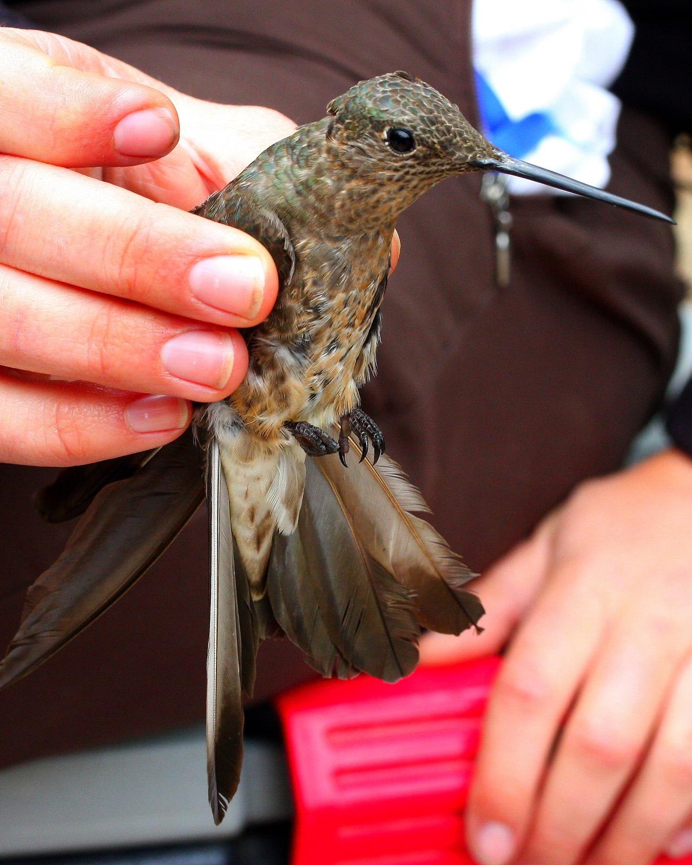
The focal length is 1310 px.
| viewer distance to the zipper slider (centimetres) | 31.7 |
| camera-to-surface at (265, 496) distance (centimetres) | 23.6 |
| the zipper slider located at (501, 223) ↔ the surface at (265, 496) distance (centimetres) | 11.5 |
| camera-to-surface at (263, 277) distance (centimetres) | 20.3 |
| the surface at (540, 624) depth (centimetres) | 31.2 |
